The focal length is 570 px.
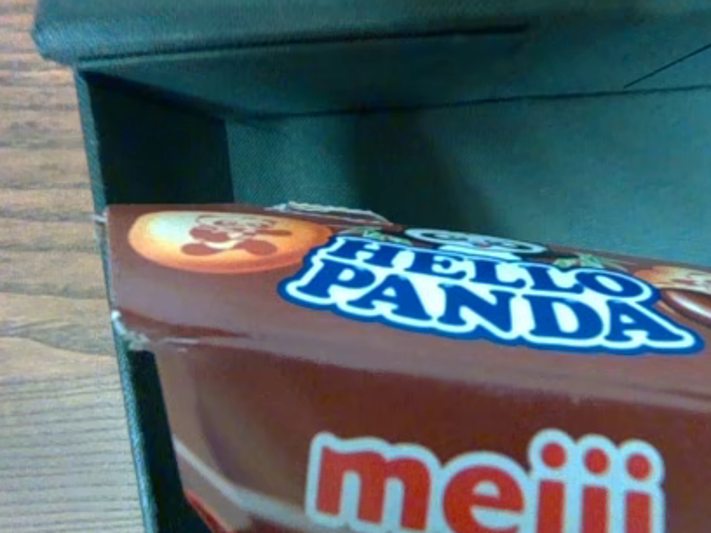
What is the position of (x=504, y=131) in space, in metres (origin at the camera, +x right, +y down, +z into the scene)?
(0.044, -0.040, 0.165)

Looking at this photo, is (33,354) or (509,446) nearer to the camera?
(509,446)

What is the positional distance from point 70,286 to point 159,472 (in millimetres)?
99

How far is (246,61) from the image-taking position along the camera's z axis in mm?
100

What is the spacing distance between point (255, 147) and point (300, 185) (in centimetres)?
1.7

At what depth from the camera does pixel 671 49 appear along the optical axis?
107mm

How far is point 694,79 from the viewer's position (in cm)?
13.8

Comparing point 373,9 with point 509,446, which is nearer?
point 509,446

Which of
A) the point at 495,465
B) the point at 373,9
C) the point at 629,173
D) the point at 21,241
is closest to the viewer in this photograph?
the point at 495,465

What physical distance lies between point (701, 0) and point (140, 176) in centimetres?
10.5

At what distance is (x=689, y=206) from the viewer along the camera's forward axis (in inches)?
6.41

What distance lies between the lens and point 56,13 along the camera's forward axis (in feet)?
0.30

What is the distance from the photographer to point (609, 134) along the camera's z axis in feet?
0.53

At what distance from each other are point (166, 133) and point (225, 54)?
4.1 centimetres

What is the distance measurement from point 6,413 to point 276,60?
0.16 meters

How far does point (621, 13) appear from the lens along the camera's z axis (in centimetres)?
8.8

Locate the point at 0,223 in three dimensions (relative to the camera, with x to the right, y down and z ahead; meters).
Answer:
(-0.109, -0.013, 0.185)

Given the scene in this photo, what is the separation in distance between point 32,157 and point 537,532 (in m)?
0.18

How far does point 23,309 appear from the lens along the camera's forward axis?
0.19 m

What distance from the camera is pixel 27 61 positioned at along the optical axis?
0.577 feet

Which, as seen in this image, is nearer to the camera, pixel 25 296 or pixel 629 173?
pixel 629 173

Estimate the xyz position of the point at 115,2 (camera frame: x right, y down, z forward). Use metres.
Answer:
(-0.037, -0.041, 0.092)

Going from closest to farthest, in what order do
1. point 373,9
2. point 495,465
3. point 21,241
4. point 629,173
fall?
1. point 495,465
2. point 373,9
3. point 629,173
4. point 21,241
